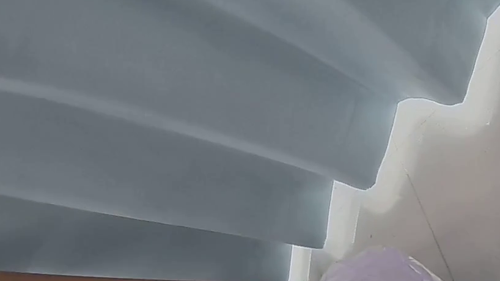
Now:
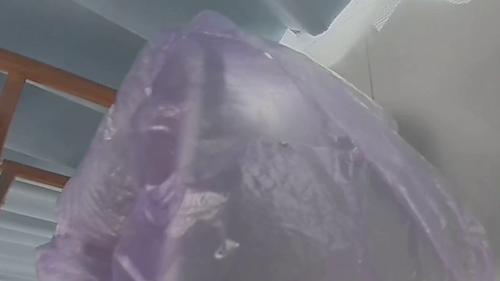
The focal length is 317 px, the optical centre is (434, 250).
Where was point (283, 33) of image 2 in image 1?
[333, 188]
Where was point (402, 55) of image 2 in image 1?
[449, 200]
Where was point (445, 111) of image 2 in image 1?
out of view
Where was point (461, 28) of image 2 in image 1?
[494, 167]
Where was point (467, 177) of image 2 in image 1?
out of view
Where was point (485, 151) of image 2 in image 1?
out of view
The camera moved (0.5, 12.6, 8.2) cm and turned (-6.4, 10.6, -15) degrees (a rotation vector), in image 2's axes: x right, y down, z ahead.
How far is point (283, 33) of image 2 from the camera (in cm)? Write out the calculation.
Same point in image 1: (333, 188)
Lens distortion: too large to triangulate
Depth ≈ 45.7 cm
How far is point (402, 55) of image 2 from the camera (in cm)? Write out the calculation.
Same point in image 1: (449, 200)
Lens distortion: too large to triangulate
Depth ≈ 37.4 cm
